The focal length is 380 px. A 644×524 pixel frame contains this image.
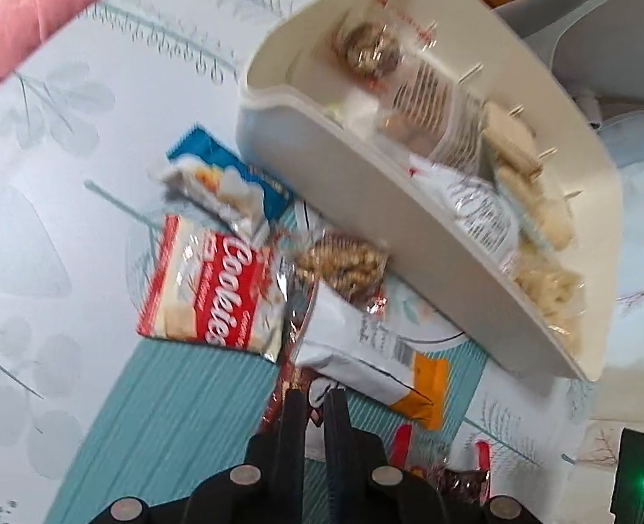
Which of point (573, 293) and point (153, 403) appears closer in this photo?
point (153, 403)

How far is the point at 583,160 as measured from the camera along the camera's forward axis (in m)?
0.346

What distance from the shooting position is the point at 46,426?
6.50 inches

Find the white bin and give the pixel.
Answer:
(433, 233)

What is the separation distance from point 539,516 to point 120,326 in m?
0.467

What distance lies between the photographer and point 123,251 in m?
0.208

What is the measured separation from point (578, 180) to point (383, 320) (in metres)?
0.311

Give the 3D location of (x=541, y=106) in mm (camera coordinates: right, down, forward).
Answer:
(231, -170, 330)

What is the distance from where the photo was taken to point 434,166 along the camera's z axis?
27.4cm

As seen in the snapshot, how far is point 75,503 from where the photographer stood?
0.160 m

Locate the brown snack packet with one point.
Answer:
(294, 381)

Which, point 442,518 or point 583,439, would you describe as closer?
point 442,518

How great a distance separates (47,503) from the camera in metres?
0.151

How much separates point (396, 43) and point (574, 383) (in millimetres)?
418

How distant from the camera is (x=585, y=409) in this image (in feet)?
1.233

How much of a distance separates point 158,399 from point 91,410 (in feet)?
0.140

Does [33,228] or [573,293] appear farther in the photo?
[573,293]

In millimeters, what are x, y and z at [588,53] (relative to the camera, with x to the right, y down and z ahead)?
(397, -326, 403)

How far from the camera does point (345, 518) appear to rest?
0.216ft
